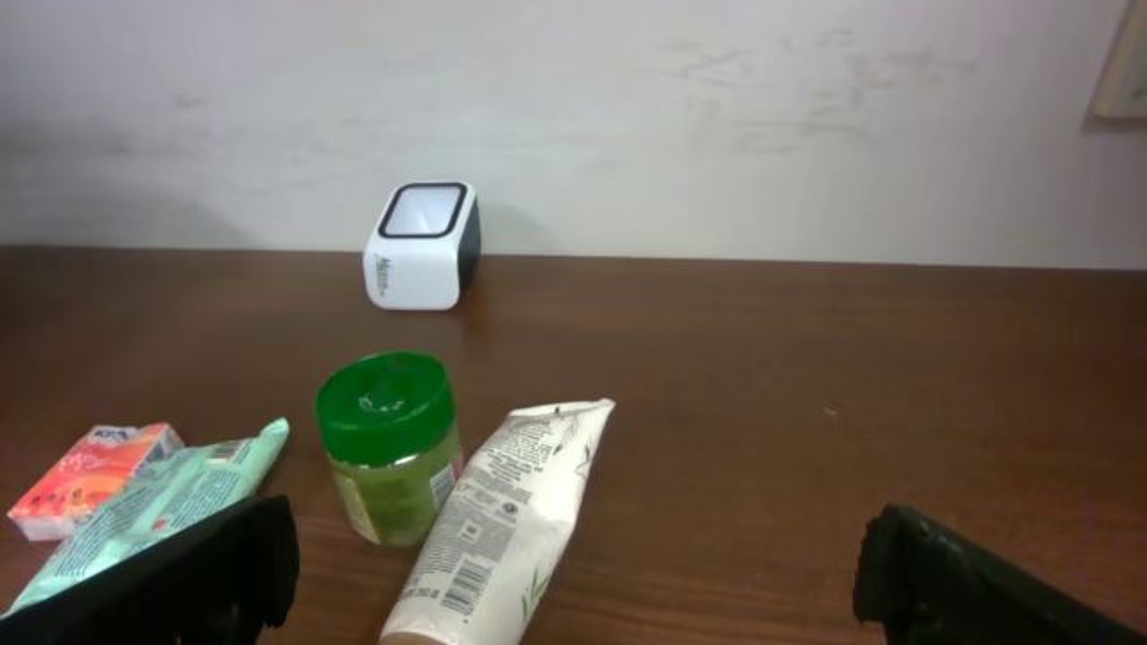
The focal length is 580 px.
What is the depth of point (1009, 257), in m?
0.561
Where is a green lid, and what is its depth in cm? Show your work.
Position in the image: (384, 404)
Edges: (319, 425), (450, 392)
Apparent span = √((450 - 319)² + (425 - 392)²) = 135 px
True span ≈ 6.2 cm
Distance = focal length · true span / apparent span = 580 · 6.2 / 135 = 26.6 cm
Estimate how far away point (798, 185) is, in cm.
56.4
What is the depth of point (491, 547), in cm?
25.9
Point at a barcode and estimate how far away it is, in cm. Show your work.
Position in the image: (472, 576)
Edges: (455, 609), (477, 564)
Apparent span = √((477 - 455)² + (609 - 564)²) = 50 px
True span ≈ 2.1 cm
Distance = focal length · true span / apparent span = 580 · 2.1 / 50 = 24.4 cm
